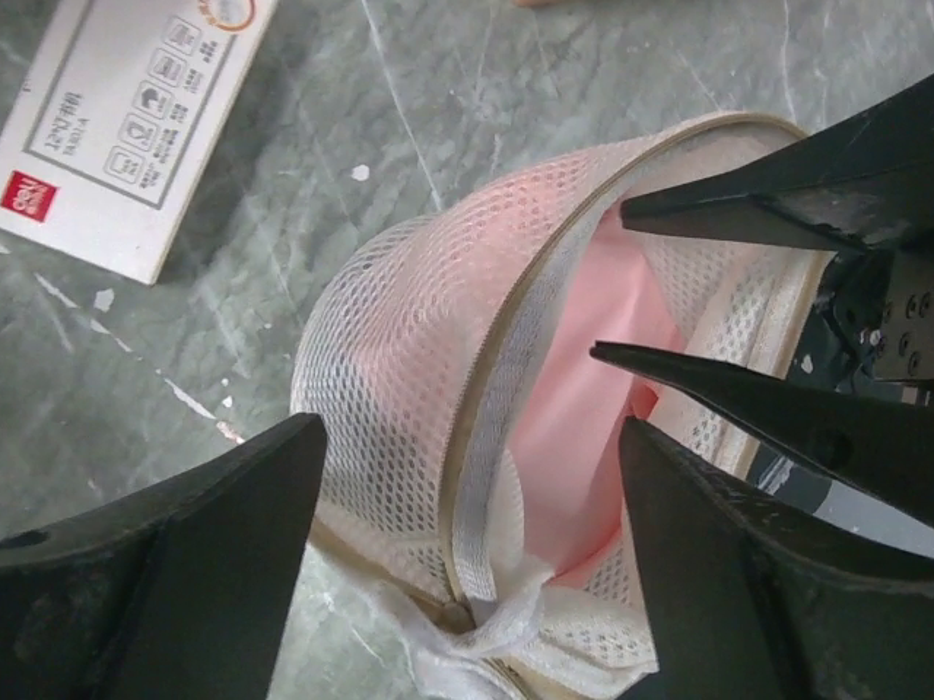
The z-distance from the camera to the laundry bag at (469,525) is 13.6 cm.
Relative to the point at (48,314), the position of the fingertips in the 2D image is lower.
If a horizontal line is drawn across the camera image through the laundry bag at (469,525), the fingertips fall above it.
